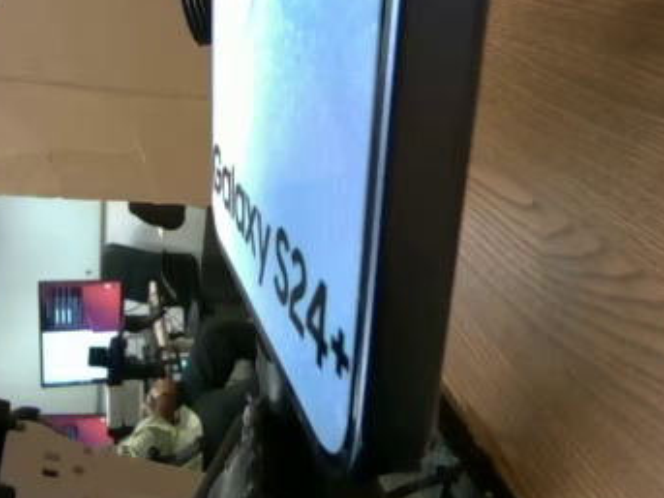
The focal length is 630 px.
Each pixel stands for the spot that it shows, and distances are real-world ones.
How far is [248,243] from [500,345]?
43.0cm

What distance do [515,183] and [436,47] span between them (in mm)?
444

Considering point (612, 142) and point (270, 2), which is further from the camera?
point (612, 142)

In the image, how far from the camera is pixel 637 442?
37.0 cm

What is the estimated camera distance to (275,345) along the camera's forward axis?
78mm

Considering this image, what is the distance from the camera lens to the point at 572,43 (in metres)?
0.411

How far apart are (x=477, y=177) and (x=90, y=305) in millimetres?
3407

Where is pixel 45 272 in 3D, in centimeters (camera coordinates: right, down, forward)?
(-166.2, 13.4, 359.1)

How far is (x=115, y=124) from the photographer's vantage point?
82.0cm

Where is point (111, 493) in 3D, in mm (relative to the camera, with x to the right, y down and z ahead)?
(-113, 124, 322)

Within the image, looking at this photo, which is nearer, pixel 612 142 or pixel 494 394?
pixel 612 142

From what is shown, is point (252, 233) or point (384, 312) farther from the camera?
point (252, 233)

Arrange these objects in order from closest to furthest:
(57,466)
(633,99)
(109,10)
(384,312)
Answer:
(384,312)
(57,466)
(633,99)
(109,10)

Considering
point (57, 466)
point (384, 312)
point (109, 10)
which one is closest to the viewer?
point (384, 312)

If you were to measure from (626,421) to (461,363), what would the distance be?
0.174 m

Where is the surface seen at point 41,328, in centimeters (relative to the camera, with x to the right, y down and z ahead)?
(-164.4, 44.8, 351.8)

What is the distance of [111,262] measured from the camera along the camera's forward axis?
11.846 feet

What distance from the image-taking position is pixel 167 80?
0.822 meters

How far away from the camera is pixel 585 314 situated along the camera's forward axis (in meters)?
0.404

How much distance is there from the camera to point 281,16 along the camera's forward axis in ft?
0.226

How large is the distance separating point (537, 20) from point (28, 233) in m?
3.625

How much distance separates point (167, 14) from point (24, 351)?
3367mm

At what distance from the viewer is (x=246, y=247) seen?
0.292ft
